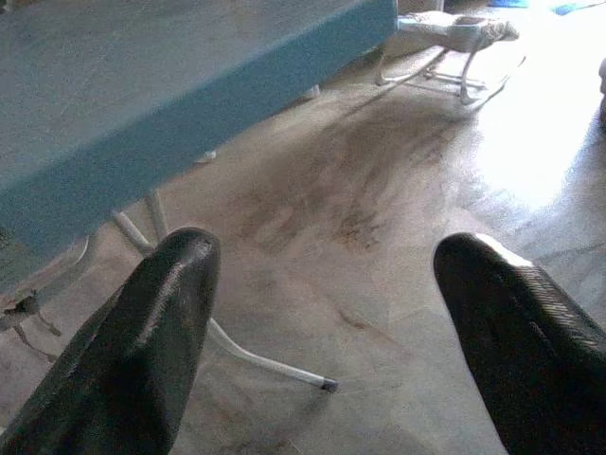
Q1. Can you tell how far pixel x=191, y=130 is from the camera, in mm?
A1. 235 mm

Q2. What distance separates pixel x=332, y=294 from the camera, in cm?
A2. 98.2 cm

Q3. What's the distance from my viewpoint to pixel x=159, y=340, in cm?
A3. 6.3 cm

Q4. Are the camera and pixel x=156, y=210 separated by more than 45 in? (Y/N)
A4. N

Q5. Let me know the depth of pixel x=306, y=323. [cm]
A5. 93.2 cm

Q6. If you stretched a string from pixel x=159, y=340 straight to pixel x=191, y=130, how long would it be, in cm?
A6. 19.4 cm

